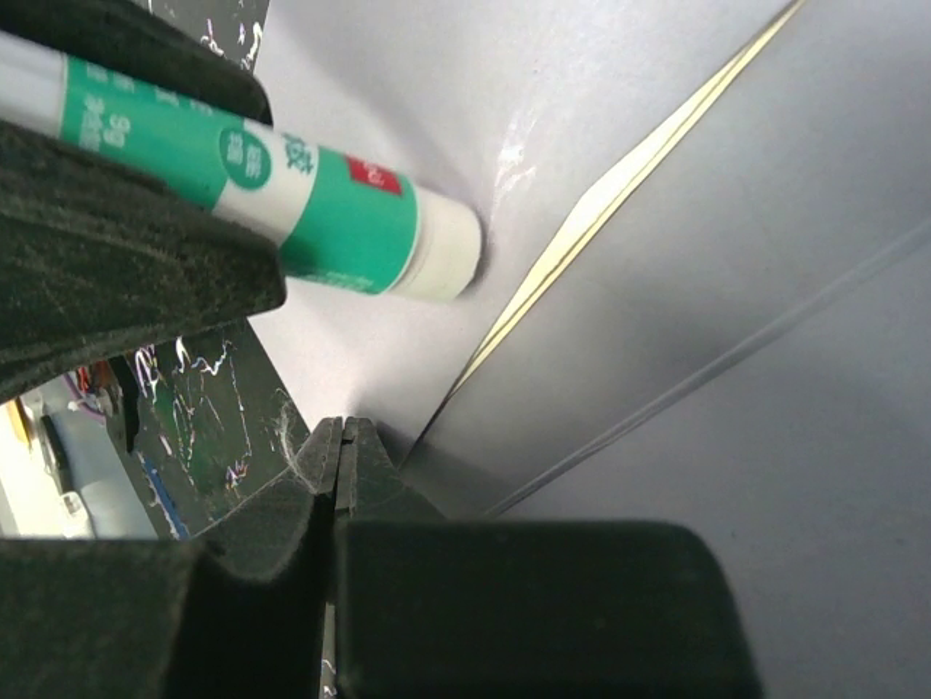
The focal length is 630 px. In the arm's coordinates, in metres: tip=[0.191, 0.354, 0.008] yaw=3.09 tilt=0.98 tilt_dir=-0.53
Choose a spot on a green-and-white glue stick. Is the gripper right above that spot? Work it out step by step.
Green-and-white glue stick: at (376, 236)
Going straight down, the gripper lands at: (363, 423)
Error right in the image ≈ 0.037 m
Error up in the image ≈ 0.059 m
Image right, in the arm's axes = (cos(yaw), sin(yaw)) = (cos(3.09), sin(3.09)) = (-0.999, 0.052)
Image up, in the arm's axes = (-sin(yaw), cos(yaw)) = (-0.052, -0.999)
Move = error right * image right + error up * image up = 0.037 * (-0.999, 0.052) + 0.059 * (-0.052, -0.999) = (-0.040, -0.057) m
Goal = tip + move = (0.191, 0.354) + (-0.040, -0.057) = (0.151, 0.297) m
Length of the move = sqrt((-0.040)^2 + (-0.057)^2) = 0.070 m
Lined up (within 0.02 m)? 0.070 >= 0.02, so no
